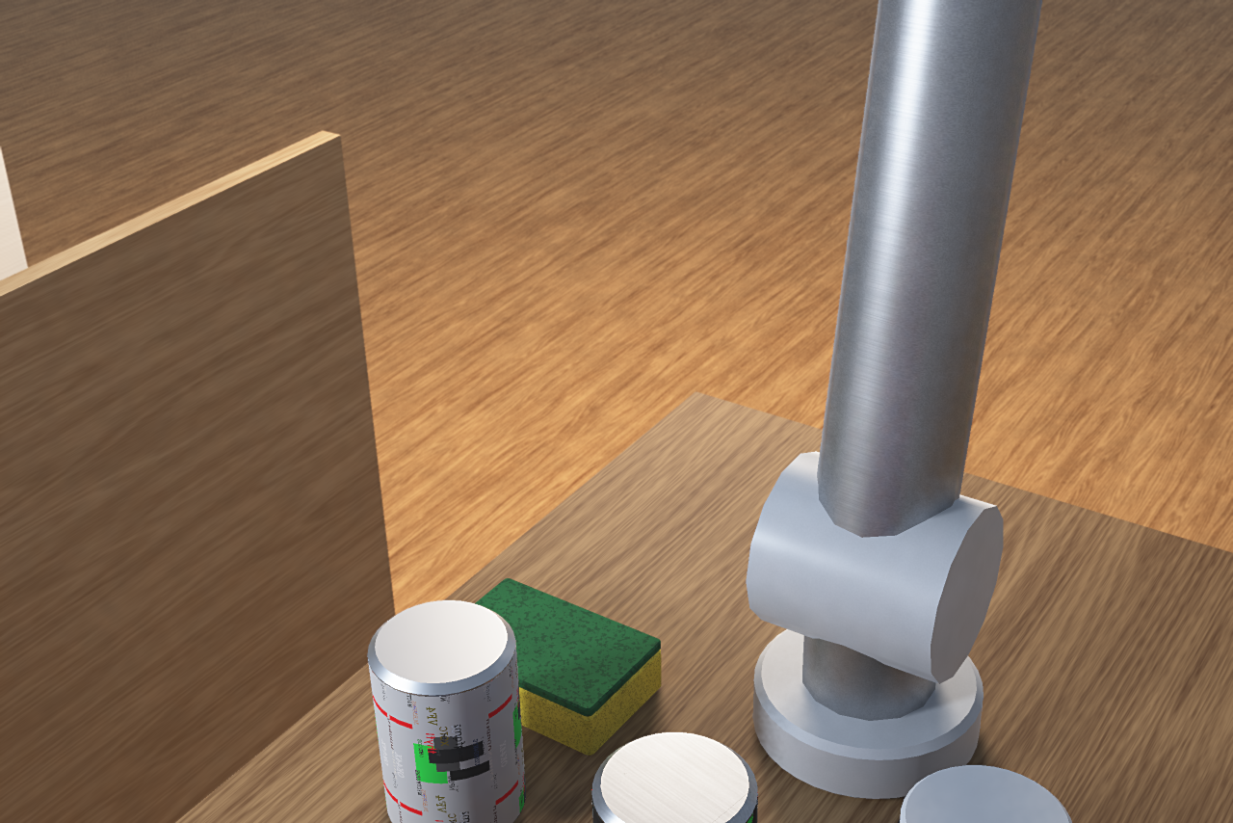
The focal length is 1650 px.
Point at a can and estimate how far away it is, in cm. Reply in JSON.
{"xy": [448, 715], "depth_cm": 80.2}
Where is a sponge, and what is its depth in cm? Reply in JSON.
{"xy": [575, 666], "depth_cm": 92.3}
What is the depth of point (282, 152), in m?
1.332
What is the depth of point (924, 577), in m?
0.810
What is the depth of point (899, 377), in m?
0.794
